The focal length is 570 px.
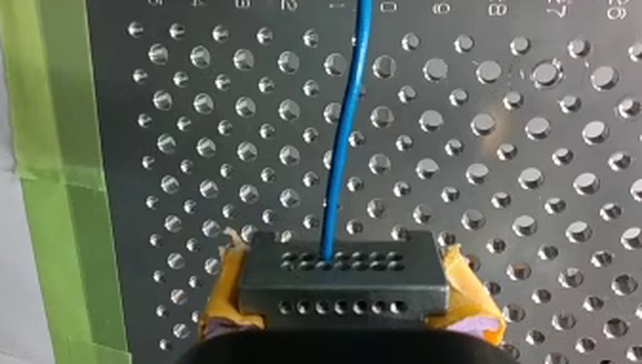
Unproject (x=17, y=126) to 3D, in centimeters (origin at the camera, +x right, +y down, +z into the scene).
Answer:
(-15.0, -2.7, 28.8)

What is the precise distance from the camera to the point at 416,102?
22.7 cm

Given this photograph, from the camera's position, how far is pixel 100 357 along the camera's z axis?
322mm

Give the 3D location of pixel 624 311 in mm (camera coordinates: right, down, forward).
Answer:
(122, 52, 229)

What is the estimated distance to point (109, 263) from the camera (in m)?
0.299

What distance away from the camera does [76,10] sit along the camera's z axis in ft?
0.845

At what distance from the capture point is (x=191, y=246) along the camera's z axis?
0.282m

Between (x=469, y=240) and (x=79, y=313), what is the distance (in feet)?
0.702

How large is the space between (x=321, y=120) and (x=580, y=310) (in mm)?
132

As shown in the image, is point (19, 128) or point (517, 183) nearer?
point (517, 183)

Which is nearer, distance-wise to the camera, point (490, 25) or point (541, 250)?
point (490, 25)

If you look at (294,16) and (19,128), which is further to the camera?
(19,128)

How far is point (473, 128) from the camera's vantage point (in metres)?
0.224

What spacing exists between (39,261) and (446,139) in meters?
0.227

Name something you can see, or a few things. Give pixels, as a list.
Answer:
- blue cable (351,115)

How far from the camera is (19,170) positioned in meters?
0.296

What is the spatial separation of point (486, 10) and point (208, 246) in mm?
163

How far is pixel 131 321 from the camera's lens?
307 millimetres
